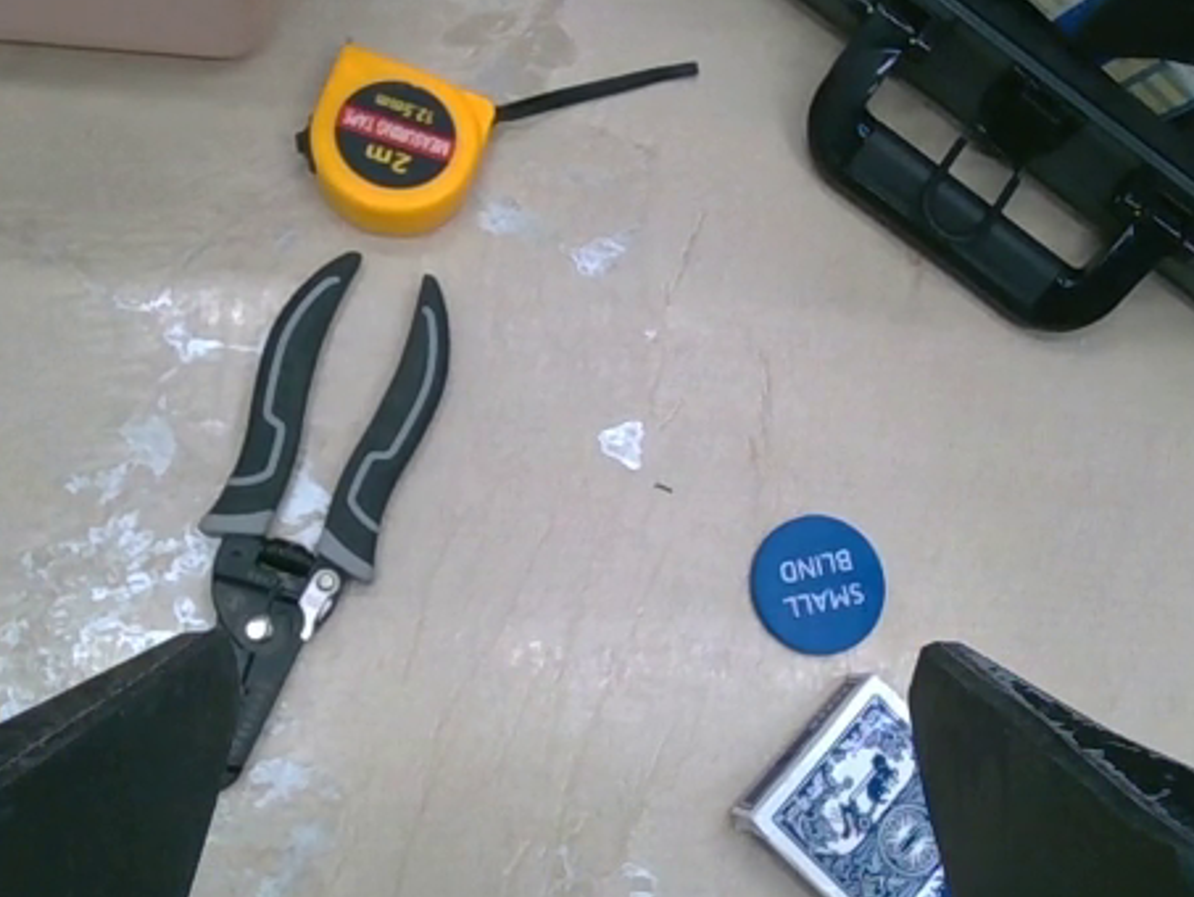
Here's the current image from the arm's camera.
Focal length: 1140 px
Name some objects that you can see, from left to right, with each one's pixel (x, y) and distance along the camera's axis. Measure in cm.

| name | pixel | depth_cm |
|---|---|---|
| black pruning shears | [272, 594] | 35.4 |
| yellow tape measure | [396, 149] | 38.2 |
| blue small blind button | [818, 587] | 39.8 |

